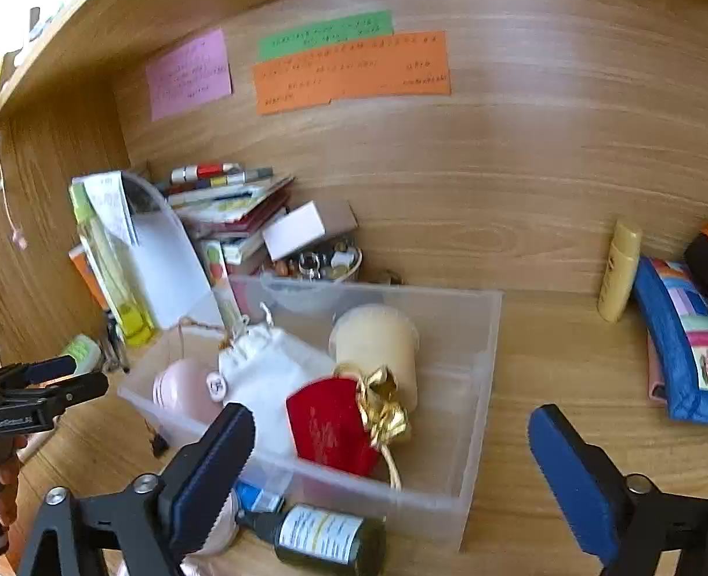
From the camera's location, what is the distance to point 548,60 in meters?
0.236

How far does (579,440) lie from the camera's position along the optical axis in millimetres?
74

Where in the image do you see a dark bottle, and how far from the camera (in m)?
[320,535], 0.151 m

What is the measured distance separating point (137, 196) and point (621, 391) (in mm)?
473

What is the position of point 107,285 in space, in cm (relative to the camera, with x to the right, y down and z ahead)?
(-29.7, -0.9, 35.6)

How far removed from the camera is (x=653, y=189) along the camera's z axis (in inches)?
9.86

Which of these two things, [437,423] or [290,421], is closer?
[290,421]

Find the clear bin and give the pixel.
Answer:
(476, 391)

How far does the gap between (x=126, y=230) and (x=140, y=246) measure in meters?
0.104

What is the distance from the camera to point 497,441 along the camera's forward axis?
22.3 centimetres

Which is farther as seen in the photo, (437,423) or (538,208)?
(538,208)

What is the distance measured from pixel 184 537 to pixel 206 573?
156 millimetres

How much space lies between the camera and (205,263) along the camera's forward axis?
13.86 inches

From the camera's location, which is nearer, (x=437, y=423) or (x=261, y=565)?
(x=261, y=565)

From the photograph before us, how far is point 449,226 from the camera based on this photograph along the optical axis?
0.361 meters

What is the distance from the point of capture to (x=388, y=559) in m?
0.167

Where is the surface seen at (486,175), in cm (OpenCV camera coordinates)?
(12.6, -11.1, 32.0)

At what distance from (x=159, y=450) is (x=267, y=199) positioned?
0.268 metres

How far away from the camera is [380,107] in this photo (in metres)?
0.320
